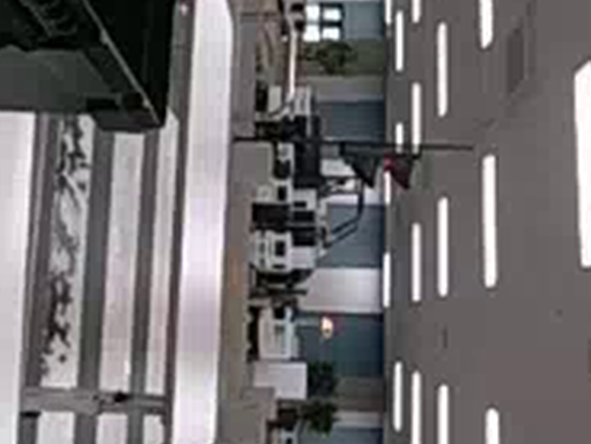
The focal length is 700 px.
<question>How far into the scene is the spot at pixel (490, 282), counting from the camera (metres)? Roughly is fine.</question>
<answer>6.9 metres</answer>
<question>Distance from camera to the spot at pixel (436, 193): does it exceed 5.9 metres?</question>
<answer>yes</answer>
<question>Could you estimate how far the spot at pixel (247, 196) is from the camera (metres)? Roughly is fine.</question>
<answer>8.2 metres</answer>
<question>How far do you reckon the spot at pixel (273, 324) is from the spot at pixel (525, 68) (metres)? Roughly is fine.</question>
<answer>5.1 metres</answer>
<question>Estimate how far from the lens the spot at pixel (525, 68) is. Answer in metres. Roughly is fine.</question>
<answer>5.9 metres</answer>
